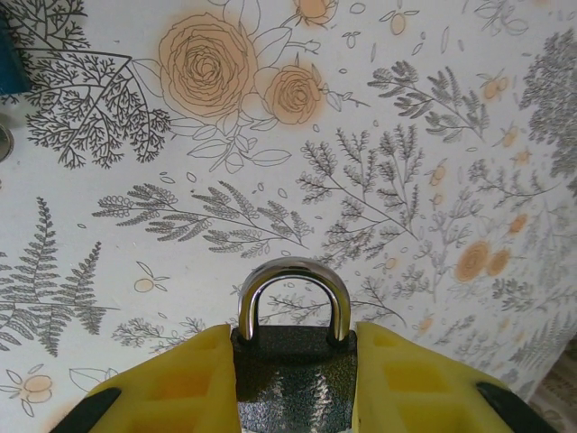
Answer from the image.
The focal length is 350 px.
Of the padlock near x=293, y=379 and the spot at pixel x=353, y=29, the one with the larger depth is the spot at pixel x=353, y=29.
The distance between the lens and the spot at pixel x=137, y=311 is 17 cm.
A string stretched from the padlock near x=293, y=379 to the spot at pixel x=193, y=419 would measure 3 cm.
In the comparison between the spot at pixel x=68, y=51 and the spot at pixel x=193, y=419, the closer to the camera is the spot at pixel x=193, y=419.
